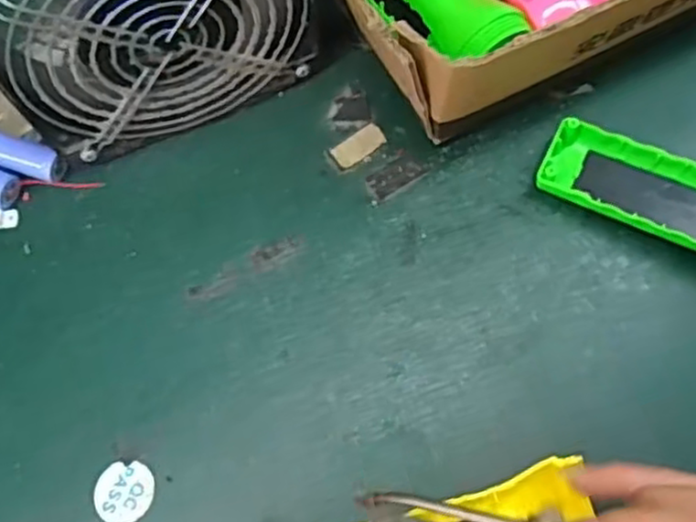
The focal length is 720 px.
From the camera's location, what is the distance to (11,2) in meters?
0.274

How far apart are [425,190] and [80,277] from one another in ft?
0.601

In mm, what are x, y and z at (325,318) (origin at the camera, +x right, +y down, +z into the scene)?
(-11, 29, 361)

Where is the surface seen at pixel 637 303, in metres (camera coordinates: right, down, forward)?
(0.144, 0.021, 0.352)

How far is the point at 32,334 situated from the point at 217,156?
13.0 centimetres

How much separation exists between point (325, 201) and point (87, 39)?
141 mm

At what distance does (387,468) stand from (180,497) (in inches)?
3.78

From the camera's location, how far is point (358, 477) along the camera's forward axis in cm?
33.4

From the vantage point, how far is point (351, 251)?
0.372 m

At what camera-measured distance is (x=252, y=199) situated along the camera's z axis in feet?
1.267

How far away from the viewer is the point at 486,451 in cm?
33.3

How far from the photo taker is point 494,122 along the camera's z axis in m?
0.392

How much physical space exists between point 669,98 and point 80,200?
33.0cm

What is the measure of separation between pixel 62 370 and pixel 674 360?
29.5 cm

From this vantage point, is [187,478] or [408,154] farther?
[408,154]

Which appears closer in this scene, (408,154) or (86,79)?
(86,79)

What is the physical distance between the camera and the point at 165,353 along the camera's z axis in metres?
0.358

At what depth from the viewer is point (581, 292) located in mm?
356

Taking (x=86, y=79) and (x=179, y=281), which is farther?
(x=179, y=281)

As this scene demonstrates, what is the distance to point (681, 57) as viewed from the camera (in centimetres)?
39.6

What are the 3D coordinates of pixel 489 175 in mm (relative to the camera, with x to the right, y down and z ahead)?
(76, -46, 380)
